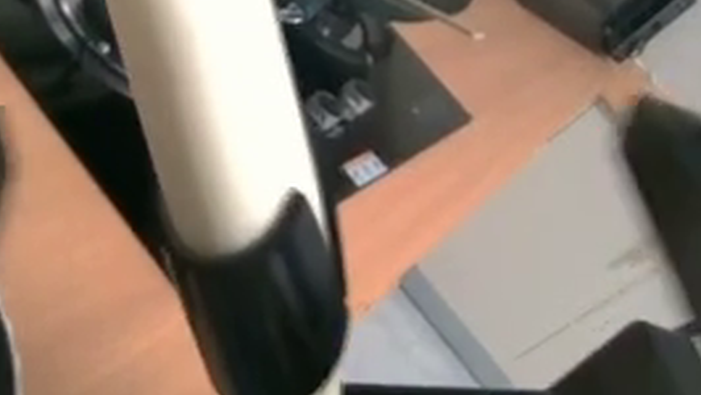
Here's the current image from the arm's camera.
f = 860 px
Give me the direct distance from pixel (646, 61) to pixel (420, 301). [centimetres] 75.6 centimeters
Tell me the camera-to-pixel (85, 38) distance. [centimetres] 64.0 centimeters
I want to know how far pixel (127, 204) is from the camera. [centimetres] 59.1 centimeters
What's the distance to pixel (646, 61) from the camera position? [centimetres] 182.1 centimeters
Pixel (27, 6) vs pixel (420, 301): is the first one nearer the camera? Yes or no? Yes
